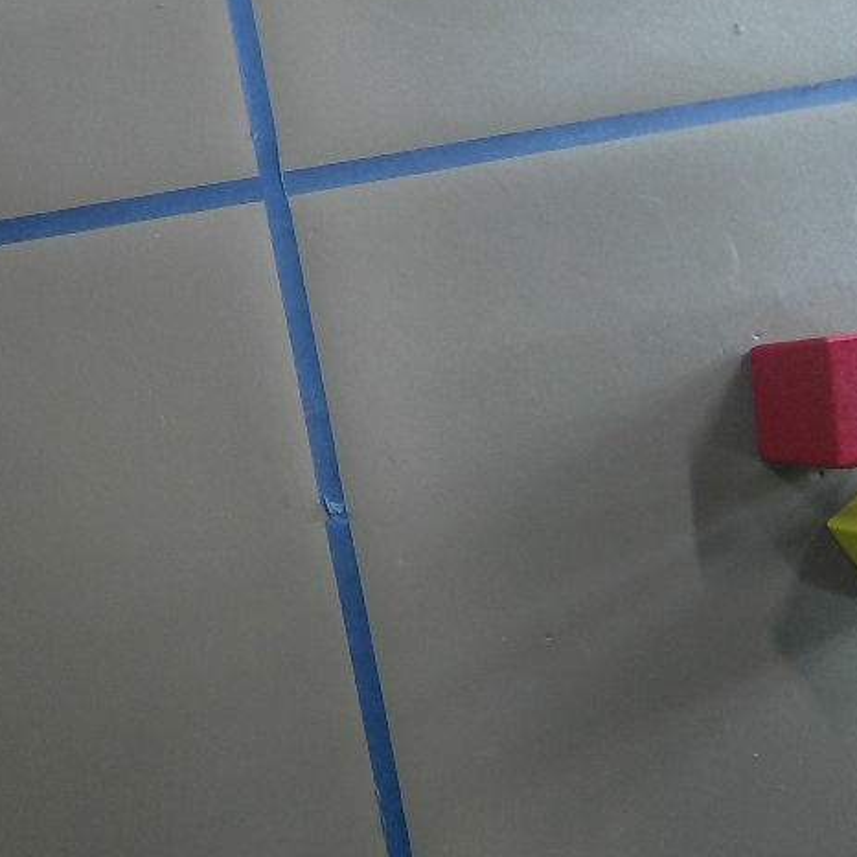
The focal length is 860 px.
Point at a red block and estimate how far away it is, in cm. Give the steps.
Position in the image: (828, 392)
Edges: (824, 337), (835, 466)
Apparent span = sqrt((835 - 824)^2 + (466 - 337)^2) = 129 px
Actual span ≈ 4.7 cm
Depth = focal length * actual span / apparent span = 860 * 4.7 / 129 = 31.3 cm
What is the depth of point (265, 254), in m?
0.345
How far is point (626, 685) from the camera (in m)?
0.357
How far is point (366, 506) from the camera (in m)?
0.348
